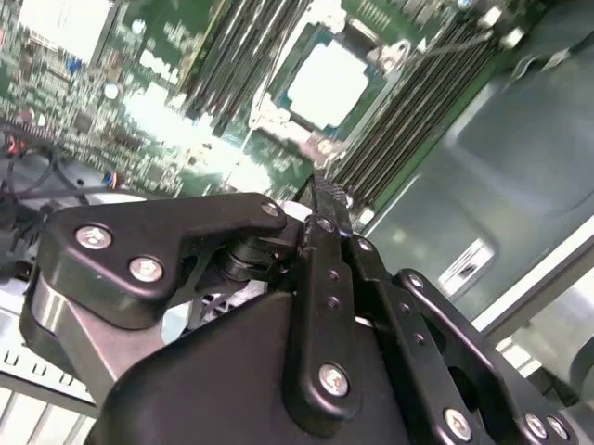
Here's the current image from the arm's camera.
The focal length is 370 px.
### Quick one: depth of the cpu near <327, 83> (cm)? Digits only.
24.5

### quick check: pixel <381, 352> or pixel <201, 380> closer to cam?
pixel <201, 380>

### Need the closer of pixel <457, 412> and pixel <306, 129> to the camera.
pixel <457, 412>

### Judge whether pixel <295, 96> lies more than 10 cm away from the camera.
yes

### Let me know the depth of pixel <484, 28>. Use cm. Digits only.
23.0

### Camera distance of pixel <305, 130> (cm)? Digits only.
26.2

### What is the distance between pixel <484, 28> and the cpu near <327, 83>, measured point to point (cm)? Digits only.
10.4

